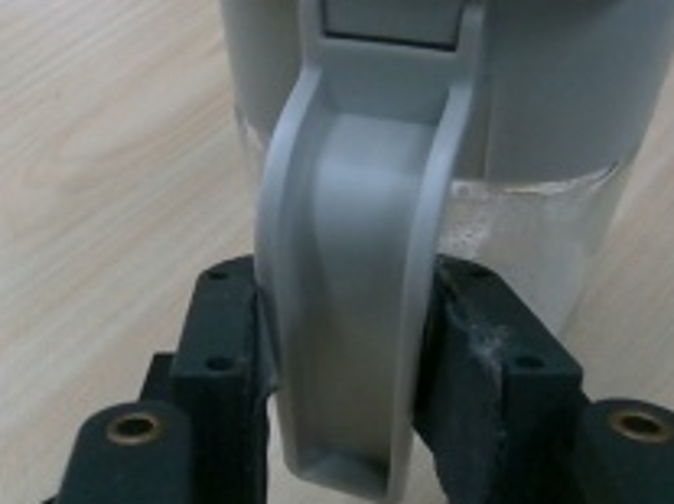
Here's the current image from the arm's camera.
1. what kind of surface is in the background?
light wood-grain surface
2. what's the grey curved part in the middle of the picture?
a handle
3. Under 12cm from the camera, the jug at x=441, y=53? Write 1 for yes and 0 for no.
1
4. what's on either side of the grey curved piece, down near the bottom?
black gripper fingers
